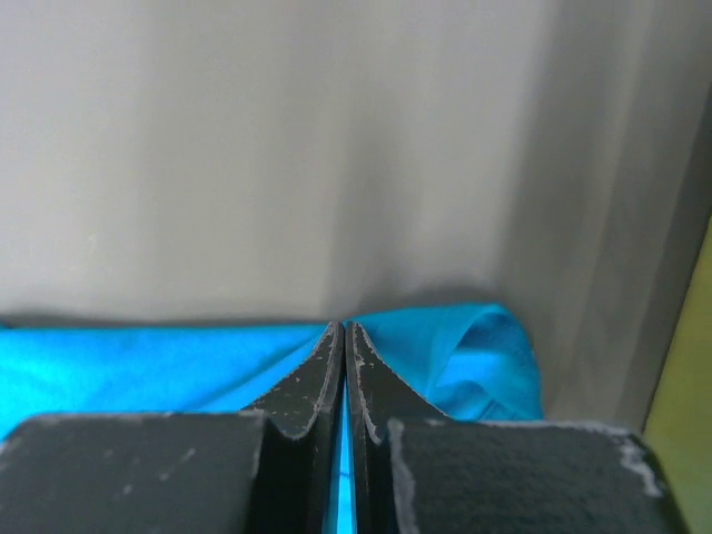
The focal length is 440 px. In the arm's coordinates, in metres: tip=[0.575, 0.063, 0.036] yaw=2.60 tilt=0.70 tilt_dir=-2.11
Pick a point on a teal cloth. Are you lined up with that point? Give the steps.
Teal cloth: at (467, 356)
Spot straight below the gripper: (345, 323)
Offset right in the image ≈ 0.043 m
Offset up in the image ≈ -0.009 m
Image right, in the arm's axes = (cos(yaw), sin(yaw)) = (cos(2.60), sin(2.60)) = (-0.857, 0.516)
Image up, in the arm's axes = (-sin(yaw), cos(yaw)) = (-0.516, -0.857)
Move = offset right × image right + offset up × image up = 0.043 × (-0.857, 0.516) + (-0.009) × (-0.516, -0.857) = (-0.032, 0.030) m
New position = tip + move = (0.575, 0.063) + (-0.032, 0.030) = (0.543, 0.093) m
Distance to move = √((-0.032)² + 0.030²) = 0.044 m
Lined up (within 0.02 m)? 0.044 ≥ 0.02, so no
